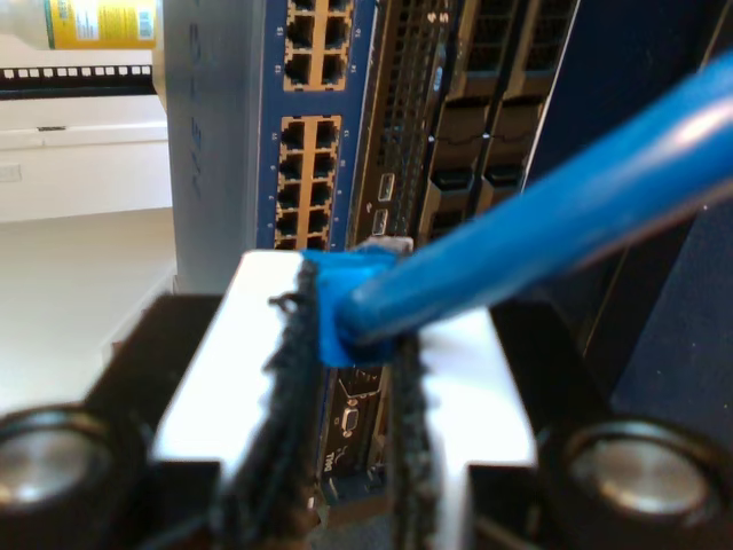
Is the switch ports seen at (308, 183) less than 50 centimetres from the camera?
Yes
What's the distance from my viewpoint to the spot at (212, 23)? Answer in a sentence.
The distance from the camera to the spot at (212, 23) is 32.0 centimetres.
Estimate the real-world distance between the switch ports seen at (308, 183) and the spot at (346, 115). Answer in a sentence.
The switch ports seen at (308, 183) and the spot at (346, 115) are 3.5 centimetres apart.
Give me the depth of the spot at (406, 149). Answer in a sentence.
The range from the camera to the spot at (406, 149) is 30.4 centimetres.
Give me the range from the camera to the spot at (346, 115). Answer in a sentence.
Along the camera's viewing axis, the spot at (346, 115) is 28.5 centimetres out.
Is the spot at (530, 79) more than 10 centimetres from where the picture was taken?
Yes
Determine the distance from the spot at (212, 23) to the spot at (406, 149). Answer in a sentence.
Taking depth into account, the spot at (212, 23) and the spot at (406, 149) are 10.7 centimetres apart.
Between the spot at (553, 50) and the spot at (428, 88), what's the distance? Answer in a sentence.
The distance separating the spot at (553, 50) and the spot at (428, 88) is roughly 5.5 centimetres.
